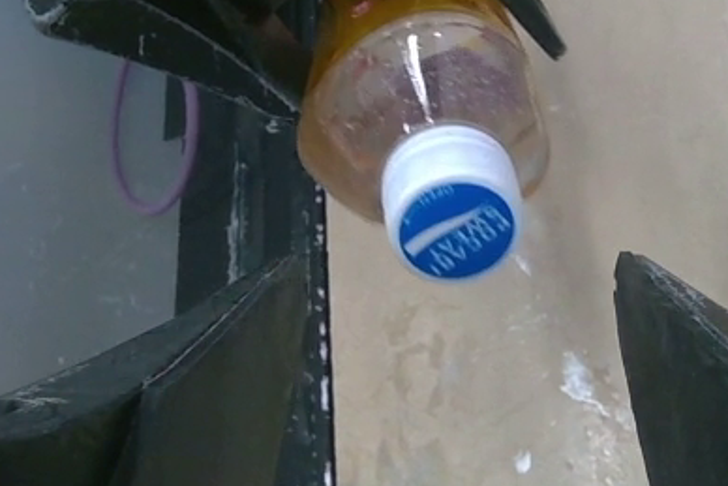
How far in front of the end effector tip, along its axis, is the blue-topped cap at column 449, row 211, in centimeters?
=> 1.0
